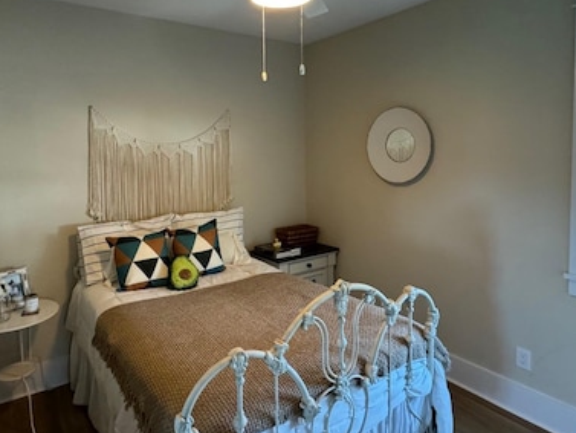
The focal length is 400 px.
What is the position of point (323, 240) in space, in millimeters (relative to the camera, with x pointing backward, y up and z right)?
(-3801, -201, 300)

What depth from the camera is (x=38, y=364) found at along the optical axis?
2.61 m

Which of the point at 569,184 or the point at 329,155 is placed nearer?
the point at 569,184

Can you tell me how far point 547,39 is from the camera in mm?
2177

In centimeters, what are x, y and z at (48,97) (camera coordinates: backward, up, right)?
(-243, 78, -156)

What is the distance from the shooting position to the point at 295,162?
3789 mm

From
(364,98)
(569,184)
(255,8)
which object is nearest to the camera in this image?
(569,184)

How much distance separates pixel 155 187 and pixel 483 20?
2.42 meters

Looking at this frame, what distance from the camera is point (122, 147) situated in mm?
2760

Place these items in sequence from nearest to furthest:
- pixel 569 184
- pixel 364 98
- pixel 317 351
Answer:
pixel 317 351
pixel 569 184
pixel 364 98

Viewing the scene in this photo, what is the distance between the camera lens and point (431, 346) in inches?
76.5

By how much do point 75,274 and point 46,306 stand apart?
1.28 feet

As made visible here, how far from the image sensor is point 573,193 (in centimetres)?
219

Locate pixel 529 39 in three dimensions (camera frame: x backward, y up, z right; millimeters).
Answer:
(-2240, 983, 1310)

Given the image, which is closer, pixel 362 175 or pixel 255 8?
pixel 255 8

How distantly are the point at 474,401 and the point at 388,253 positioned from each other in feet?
3.42

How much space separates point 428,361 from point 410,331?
0.74ft

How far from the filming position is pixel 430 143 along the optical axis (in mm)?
2760

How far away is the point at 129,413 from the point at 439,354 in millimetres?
1397

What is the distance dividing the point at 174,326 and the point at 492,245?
1.89m

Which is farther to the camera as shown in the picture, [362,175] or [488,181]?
[362,175]

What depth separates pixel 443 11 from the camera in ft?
8.44

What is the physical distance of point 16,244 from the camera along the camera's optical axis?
244 cm
